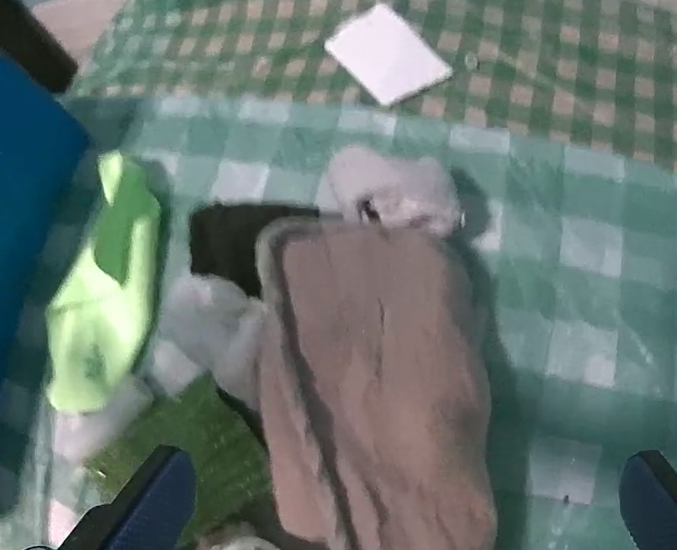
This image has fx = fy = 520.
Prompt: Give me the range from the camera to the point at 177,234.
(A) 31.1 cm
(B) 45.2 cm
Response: A

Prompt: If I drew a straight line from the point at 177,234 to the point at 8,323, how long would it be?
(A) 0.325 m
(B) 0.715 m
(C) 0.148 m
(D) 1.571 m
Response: C

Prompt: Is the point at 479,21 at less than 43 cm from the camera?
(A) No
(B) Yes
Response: A

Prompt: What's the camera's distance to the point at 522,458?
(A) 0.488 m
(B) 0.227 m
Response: B

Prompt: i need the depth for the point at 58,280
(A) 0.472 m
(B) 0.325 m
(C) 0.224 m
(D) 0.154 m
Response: B

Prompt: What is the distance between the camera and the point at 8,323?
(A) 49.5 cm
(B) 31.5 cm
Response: B

